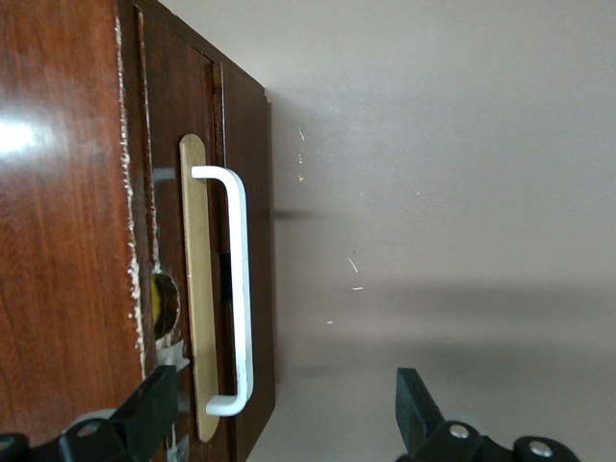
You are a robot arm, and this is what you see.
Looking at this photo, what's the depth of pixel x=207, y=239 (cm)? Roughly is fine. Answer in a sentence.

The image puts pixel x=207, y=239 at a depth of 25cm.

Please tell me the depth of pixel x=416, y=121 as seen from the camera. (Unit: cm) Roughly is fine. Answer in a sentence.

Pixel x=416, y=121 appears at a camera distance of 35cm.

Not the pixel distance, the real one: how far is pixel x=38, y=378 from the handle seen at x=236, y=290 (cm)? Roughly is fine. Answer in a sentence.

The direct distance between pixel x=38, y=378 and the handle seen at x=236, y=290 works out to 12cm.

